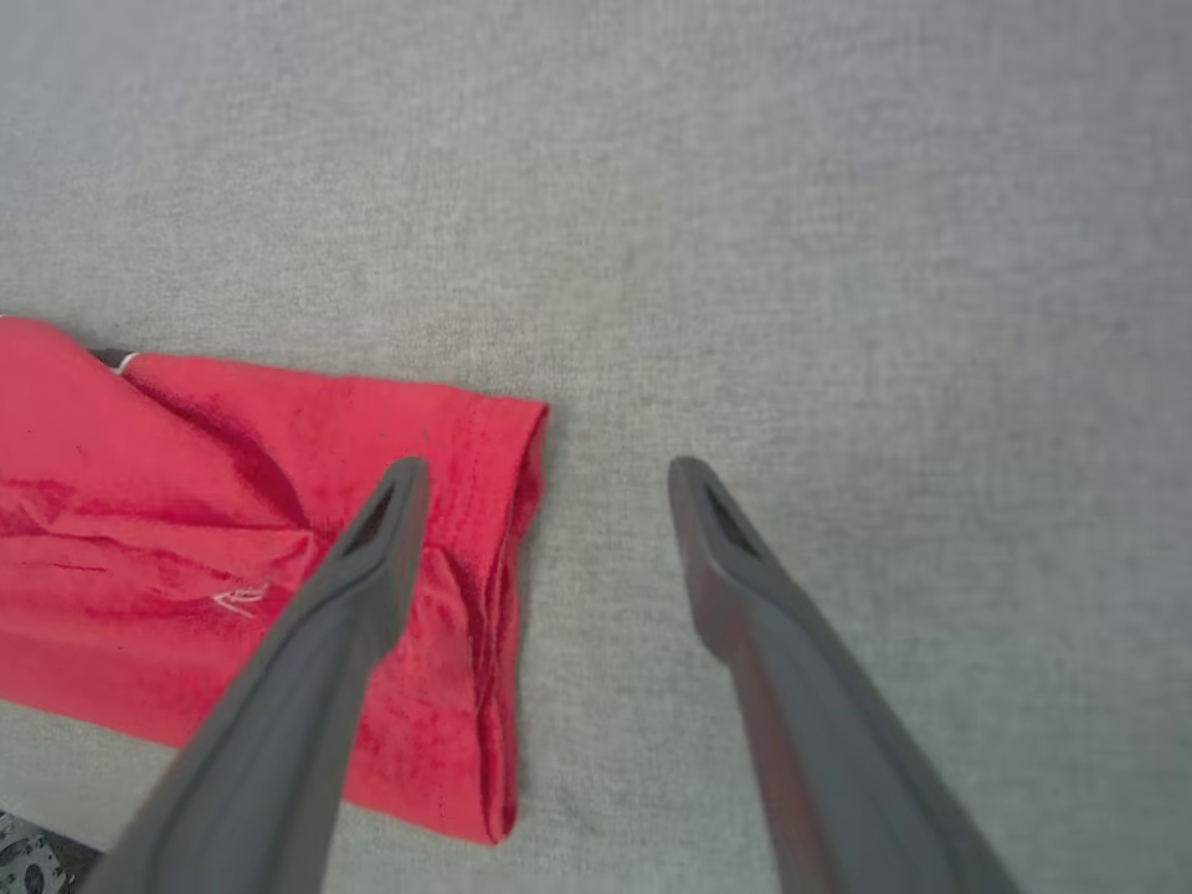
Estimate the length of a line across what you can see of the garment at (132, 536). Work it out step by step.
Actual size ≈ 12.6 cm
Edges: (103, 724), (162, 355)
Apparent size = √((162 − 103)² + (724 − 355)²) = 374 px
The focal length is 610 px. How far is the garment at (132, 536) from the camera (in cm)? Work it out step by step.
Depth = focal length × actual size ÷ apparent size = 610 × 12.6 ÷ 374 = 20.6 cm
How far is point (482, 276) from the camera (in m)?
0.175
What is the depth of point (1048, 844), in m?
0.122
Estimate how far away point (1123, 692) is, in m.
0.121
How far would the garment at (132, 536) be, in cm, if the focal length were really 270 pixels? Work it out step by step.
Depth = focal length × actual size ÷ apparent size = 270 × 12.6 ÷ 374 = 9.1 cm
